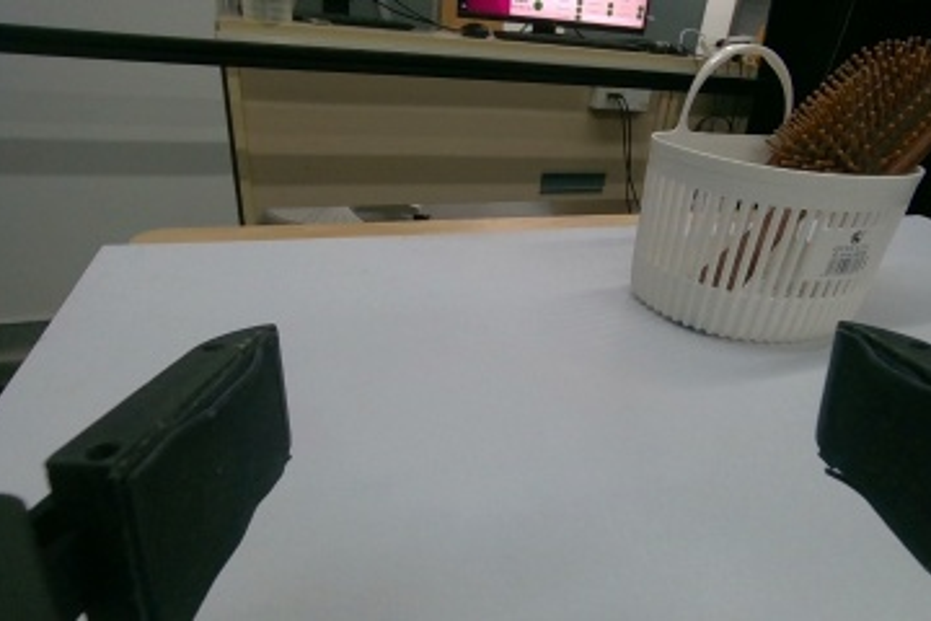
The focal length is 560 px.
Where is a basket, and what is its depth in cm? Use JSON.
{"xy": [764, 236], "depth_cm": 29.5}
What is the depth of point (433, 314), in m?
0.327
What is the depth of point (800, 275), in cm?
30.1
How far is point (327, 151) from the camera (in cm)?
137.3
